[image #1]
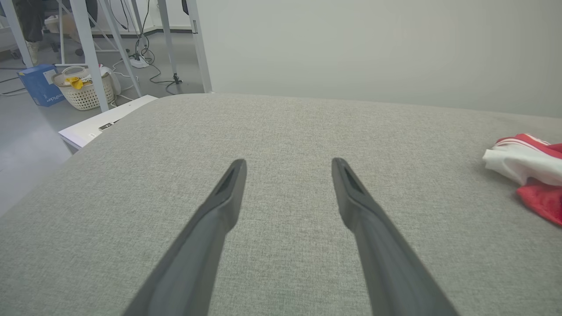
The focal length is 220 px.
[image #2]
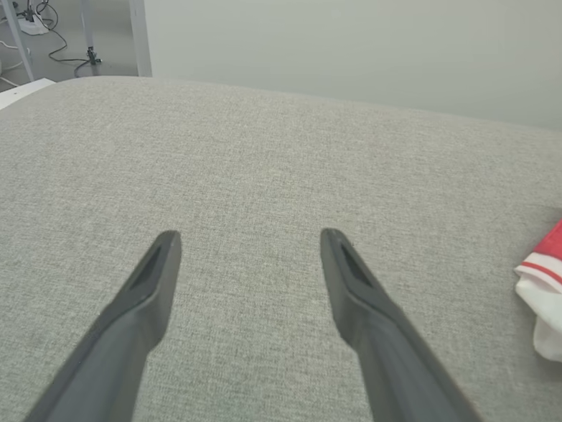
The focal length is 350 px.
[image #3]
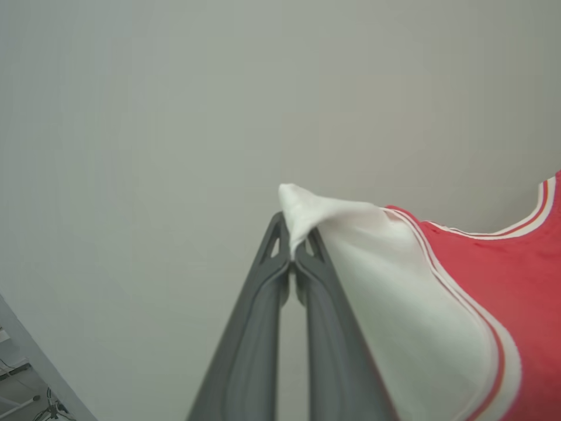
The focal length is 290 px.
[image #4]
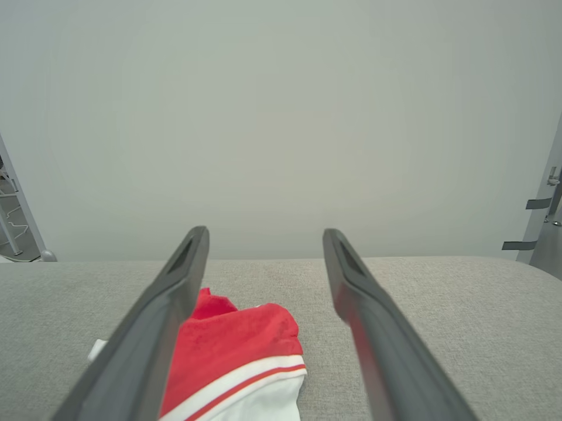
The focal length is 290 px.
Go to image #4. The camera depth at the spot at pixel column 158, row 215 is 0.620 m.
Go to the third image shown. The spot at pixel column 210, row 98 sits 0.360 m from the camera.
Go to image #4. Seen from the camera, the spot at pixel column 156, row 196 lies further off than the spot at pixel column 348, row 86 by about 0.106 m.
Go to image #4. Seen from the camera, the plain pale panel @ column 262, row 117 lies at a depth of 0.523 m.
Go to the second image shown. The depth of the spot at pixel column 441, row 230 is 0.229 m.
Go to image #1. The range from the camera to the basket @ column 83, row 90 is 0.933 m.
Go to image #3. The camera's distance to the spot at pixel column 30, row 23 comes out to 0.326 m.
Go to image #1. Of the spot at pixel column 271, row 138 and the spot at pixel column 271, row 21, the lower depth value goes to the spot at pixel column 271, row 138.
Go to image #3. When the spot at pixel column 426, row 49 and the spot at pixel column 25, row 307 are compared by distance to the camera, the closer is the spot at pixel column 25, row 307.
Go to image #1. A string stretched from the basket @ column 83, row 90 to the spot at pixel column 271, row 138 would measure 1.121 m.
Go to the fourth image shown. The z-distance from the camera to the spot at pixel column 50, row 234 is 0.670 m.
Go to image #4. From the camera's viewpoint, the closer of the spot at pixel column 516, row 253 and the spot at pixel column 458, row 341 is the spot at pixel column 458, row 341.
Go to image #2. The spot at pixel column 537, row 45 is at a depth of 0.533 m.
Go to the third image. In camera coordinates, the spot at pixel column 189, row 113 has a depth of 0.360 m.
